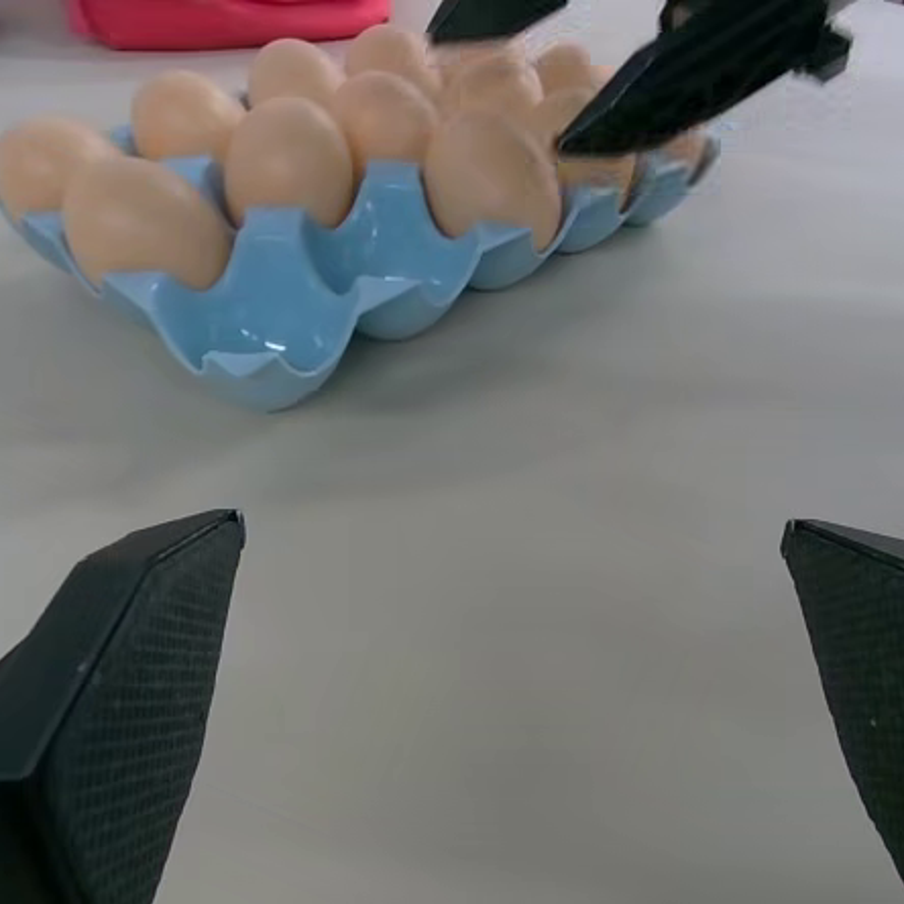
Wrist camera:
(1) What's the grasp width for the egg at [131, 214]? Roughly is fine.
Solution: The estimated width of the egg at [131, 214] is 0.04 metres.
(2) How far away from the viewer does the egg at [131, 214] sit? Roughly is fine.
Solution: The egg at [131, 214] sits 0.20 metres from the camera.
